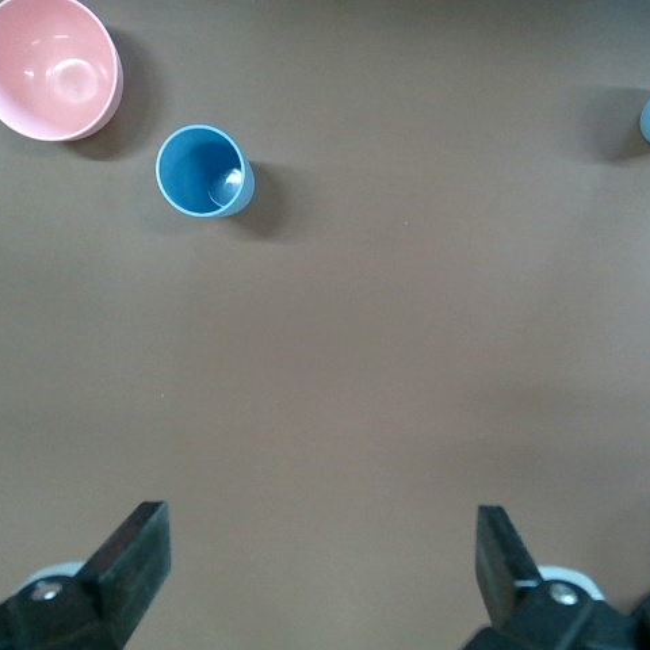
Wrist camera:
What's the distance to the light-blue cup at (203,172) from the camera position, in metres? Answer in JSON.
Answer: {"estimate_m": 0.544}
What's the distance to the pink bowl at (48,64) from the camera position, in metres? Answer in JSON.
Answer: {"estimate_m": 0.527}
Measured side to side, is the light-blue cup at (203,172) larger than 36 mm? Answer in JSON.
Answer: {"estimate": true}
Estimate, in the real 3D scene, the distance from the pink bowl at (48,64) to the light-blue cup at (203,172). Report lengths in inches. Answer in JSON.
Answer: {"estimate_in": 7.4}
